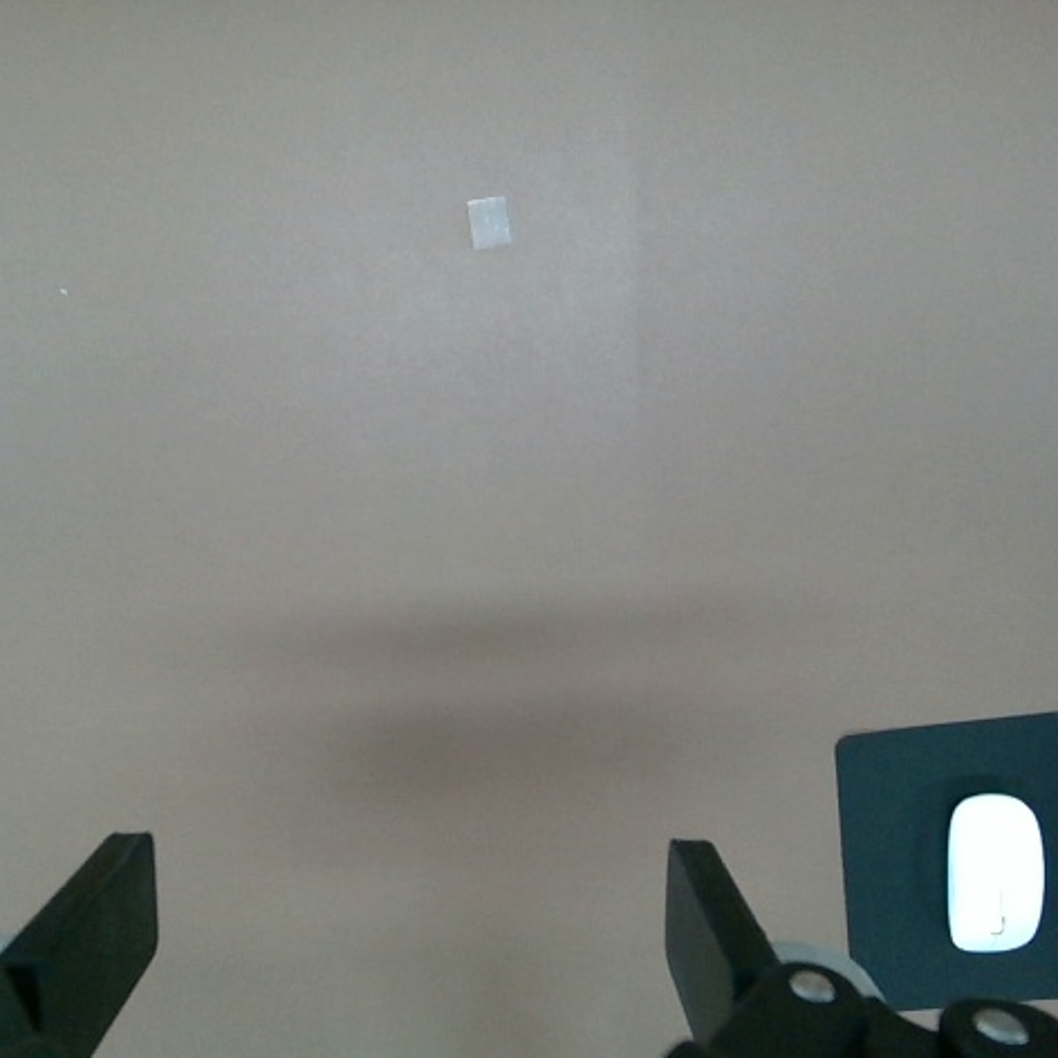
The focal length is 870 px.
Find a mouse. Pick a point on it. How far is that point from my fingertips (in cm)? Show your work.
Where the fingertips would meet: pixel (414, 858), depth ≈ 16.4 cm
Mouse: pixel (1000, 873), depth ≈ 57.2 cm
Ahead = object depth - fingertip depth = 57.2 - 16.4 = 40.8 cm
Right of the fingertips ≈ 36.4 cm
Down from the fingertips ≈ 16.6 cm
Distance = √(ahead² + right² + down²) = √(40.8² + 36.4² + 16.6²) = 57.1 cm
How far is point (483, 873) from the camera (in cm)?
60.1
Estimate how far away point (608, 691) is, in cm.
58.0
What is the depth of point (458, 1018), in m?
0.617
